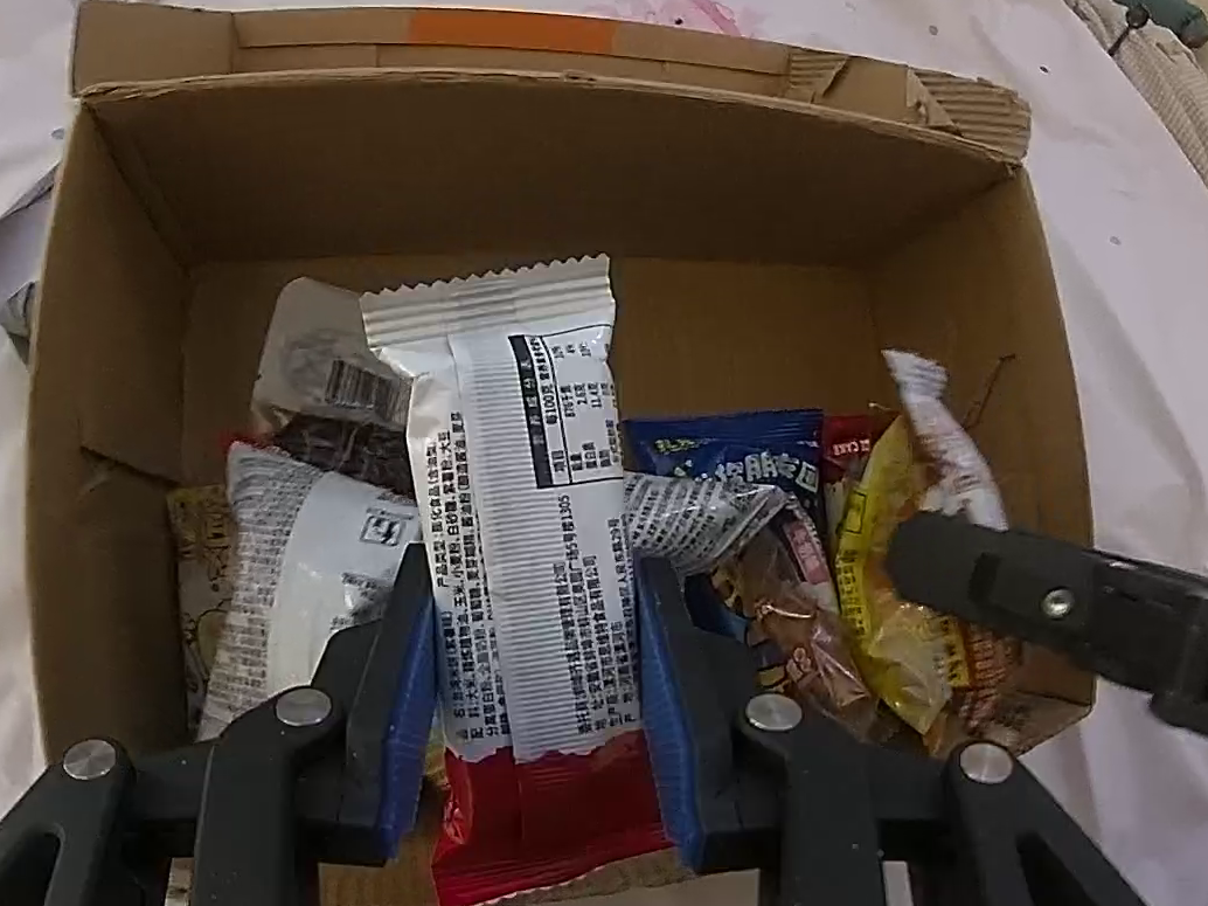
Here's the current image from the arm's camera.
Operator: Using depth, how far is the small white packet at <514, 430> from the cardboard box at <793, 214> (mm)?
Robot: 169 mm
Operator: Could you check which is nearer to the camera, the small white packet at <514, 430> or the cardboard box?
Robot: The small white packet
Operator: Quick check: width of the small white packet at <514, 430> (mm)?
Robot: 31 mm
